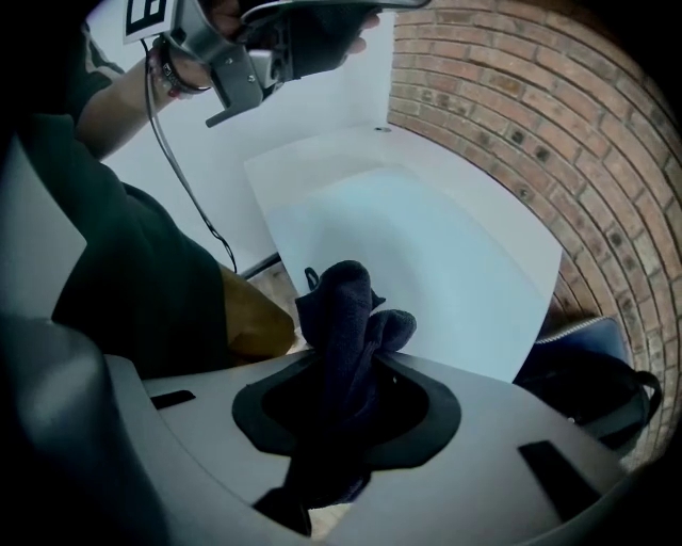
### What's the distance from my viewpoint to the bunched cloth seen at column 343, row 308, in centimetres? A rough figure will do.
8cm.

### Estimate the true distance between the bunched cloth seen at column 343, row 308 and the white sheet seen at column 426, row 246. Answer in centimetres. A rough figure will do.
14cm.

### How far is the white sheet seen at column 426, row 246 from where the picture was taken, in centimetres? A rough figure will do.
17cm.

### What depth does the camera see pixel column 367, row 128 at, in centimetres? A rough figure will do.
50cm.

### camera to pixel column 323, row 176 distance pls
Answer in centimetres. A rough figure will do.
33cm.

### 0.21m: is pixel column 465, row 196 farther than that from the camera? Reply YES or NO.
YES.

